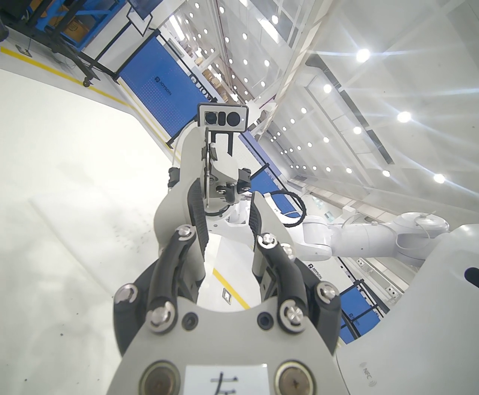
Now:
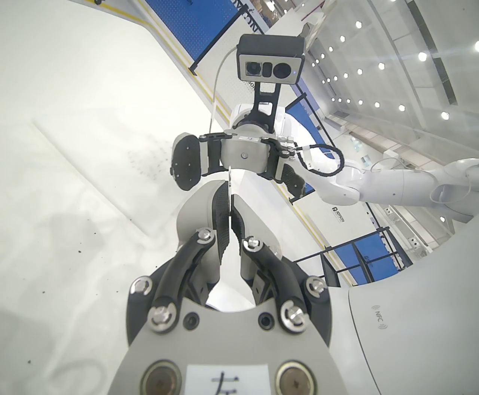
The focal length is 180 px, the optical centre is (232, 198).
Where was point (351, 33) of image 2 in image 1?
[299, 117]
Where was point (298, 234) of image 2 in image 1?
hidden
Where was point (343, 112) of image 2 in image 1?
[302, 176]
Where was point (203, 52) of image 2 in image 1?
[179, 131]
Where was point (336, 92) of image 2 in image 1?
[293, 161]
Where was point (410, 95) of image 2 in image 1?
[354, 160]
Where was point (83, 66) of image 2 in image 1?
[79, 150]
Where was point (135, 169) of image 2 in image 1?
[120, 242]
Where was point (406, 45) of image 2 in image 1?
[343, 123]
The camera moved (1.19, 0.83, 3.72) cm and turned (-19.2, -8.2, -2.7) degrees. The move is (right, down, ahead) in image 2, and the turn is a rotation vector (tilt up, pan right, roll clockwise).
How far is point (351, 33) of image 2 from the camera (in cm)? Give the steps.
In image 1: (299, 117)
Lens distortion: too large to triangulate
Estimated depth ≈ 408.1 cm
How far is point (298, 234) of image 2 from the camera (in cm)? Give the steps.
In image 1: hidden, so can't triangulate
Estimated depth ≈ 334.0 cm
